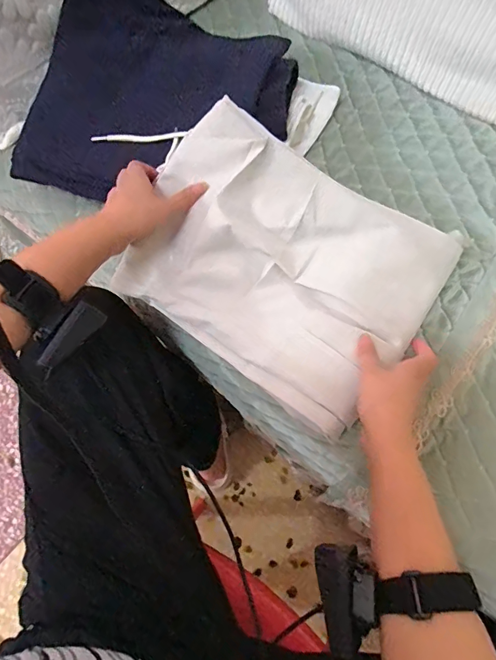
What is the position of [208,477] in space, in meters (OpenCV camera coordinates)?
(-0.078, 0.289, 0.807)

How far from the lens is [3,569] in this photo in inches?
31.82

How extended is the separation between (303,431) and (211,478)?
38.8 centimetres

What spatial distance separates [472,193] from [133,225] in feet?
1.49

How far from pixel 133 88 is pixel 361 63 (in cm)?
37.0

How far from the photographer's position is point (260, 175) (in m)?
0.47

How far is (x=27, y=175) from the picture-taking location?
1.918 ft

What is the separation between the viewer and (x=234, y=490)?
0.85 meters

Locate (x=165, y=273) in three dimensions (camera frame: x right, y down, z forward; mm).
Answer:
(-96, -66, 476)

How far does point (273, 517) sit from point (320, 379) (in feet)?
1.69

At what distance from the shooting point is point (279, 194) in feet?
1.55

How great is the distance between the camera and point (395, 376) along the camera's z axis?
0.38 meters

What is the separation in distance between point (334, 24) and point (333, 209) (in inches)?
16.13

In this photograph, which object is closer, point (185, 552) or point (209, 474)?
point (185, 552)

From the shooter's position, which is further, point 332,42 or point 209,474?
point 209,474

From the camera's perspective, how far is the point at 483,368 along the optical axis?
0.48 metres

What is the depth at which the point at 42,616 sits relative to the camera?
16.85 inches

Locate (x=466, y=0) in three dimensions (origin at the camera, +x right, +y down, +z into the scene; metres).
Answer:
(0.295, -0.445, 0.556)

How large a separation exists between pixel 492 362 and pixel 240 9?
72.7cm

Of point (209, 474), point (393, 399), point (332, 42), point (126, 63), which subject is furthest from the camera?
point (209, 474)

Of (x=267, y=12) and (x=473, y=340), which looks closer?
(x=473, y=340)

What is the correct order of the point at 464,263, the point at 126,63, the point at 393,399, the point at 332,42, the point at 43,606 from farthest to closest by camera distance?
the point at 332,42
the point at 126,63
the point at 464,263
the point at 43,606
the point at 393,399

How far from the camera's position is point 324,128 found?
2.034 ft
